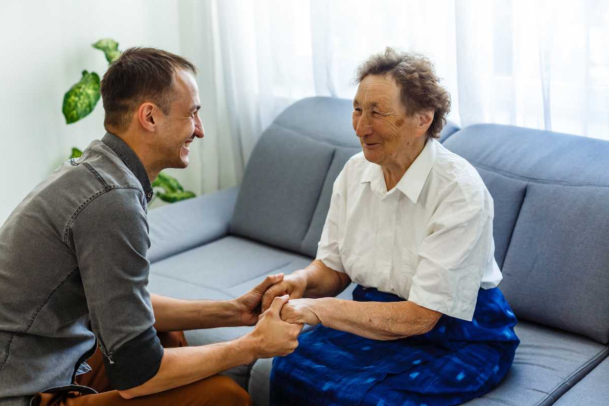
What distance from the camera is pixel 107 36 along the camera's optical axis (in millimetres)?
3448

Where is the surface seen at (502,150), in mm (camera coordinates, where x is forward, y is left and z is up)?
(2373, -683, 179)

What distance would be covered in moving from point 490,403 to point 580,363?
366mm

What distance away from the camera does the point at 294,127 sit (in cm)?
304

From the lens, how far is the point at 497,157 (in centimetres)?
237

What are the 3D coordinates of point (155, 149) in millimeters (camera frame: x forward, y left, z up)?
(1666, 361, 130)

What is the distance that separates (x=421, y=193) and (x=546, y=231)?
0.54m

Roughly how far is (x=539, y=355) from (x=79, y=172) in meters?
1.39

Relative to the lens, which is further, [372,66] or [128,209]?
[372,66]

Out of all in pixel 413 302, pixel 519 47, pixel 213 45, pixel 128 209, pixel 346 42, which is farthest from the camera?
pixel 213 45

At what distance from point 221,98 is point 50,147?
2.97 feet

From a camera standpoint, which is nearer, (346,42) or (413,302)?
(413,302)

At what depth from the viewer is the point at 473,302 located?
5.82 feet

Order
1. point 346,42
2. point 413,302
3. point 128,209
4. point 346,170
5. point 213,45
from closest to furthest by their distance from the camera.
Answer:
point 128,209 < point 413,302 < point 346,170 < point 346,42 < point 213,45

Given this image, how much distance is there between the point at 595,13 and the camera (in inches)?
89.7

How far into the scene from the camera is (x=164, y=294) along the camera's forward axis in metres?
2.51

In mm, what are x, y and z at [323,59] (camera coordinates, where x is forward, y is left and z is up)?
(3108, -86, 647)

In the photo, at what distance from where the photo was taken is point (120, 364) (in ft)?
4.92

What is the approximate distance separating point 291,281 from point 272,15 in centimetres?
170

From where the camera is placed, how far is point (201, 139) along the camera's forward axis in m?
3.78

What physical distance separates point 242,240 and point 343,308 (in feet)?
4.29

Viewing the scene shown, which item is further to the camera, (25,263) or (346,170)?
(346,170)

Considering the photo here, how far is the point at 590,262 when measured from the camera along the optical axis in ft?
6.75
